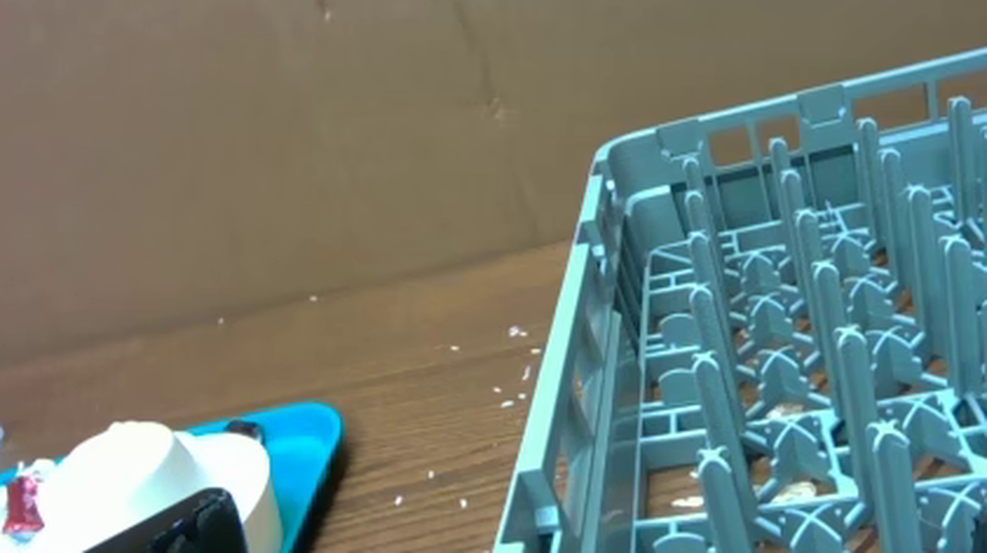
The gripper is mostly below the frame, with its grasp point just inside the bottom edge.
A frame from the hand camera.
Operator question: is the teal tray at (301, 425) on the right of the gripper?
no
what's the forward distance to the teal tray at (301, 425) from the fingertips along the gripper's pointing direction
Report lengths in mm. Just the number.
313
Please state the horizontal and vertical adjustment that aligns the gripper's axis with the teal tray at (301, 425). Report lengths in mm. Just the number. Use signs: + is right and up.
[-192, -222]
